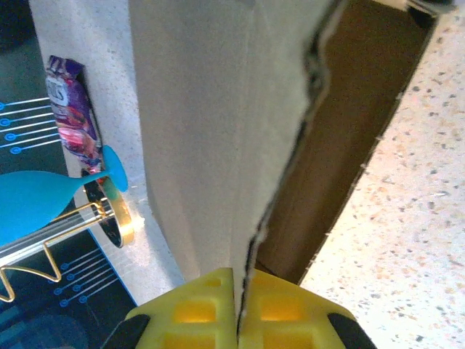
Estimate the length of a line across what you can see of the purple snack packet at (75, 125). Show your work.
Physical size ≈ 17.1 cm
Edges: (60, 58), (86, 170)
Size in the image = sqrt((86 - 60)^2 + (170 - 58)^2) = 115 px
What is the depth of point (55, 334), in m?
0.672
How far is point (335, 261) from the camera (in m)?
0.177
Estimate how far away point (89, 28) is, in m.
0.310
